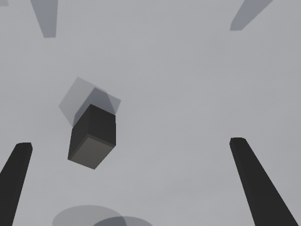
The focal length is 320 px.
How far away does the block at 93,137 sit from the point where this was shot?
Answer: Around 0.199 m
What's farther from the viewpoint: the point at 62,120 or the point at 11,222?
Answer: The point at 62,120
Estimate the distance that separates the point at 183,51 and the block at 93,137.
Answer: Around 0.079 m
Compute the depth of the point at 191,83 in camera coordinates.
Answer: Around 0.219 m
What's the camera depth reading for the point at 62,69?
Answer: Around 0.203 m
